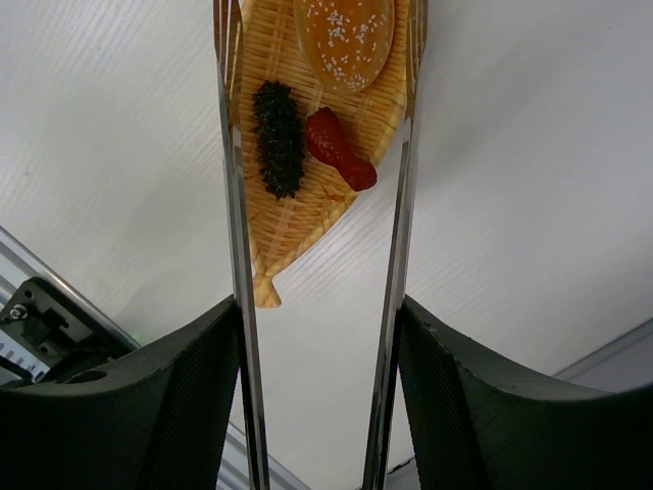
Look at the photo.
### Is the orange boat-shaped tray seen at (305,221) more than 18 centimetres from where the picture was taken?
Yes.

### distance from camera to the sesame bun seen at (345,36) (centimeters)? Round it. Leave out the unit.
21

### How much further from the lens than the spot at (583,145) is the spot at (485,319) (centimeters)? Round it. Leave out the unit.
5

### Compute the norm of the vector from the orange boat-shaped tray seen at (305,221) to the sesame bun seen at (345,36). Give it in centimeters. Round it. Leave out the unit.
11

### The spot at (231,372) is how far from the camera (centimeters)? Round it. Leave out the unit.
14

